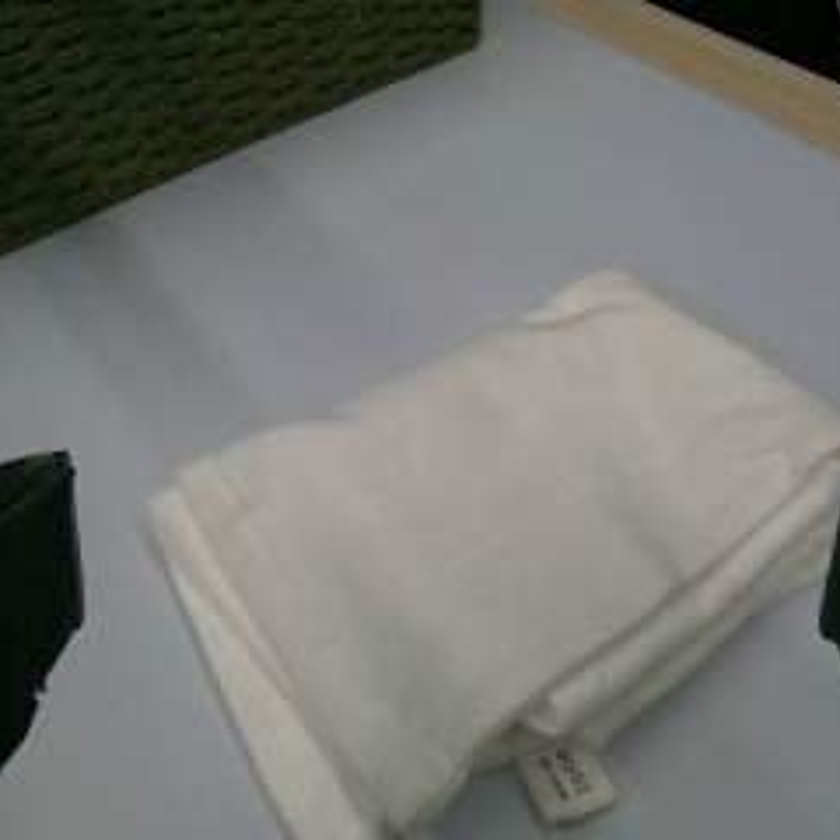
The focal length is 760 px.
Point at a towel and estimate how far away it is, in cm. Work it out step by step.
Pixel: (509, 526)
Endpoints: (220, 685), (825, 400)
Apparent span = sqrt((825 - 220)^2 + (685 - 400)^2) = 669 px
True span ≈ 20.6 cm
Distance = focal length * true span / apparent span = 760 * 20.6 / 669 = 23.4 cm
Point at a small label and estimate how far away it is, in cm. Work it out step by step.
Pixel: (561, 782)
Endpoints: (531, 795), (603, 767)
Apparent span = sqrt((603 - 531)^2 + (795 - 767)^2) = 77 px
True span ≈ 2.2 cm
Distance = focal length * true span / apparent span = 760 * 2.2 / 77 = 21.7 cm
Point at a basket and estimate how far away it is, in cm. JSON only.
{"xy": [68, 106], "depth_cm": 34.4}
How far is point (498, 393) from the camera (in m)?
0.27
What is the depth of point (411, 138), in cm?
40.7
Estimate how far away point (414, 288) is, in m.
0.34
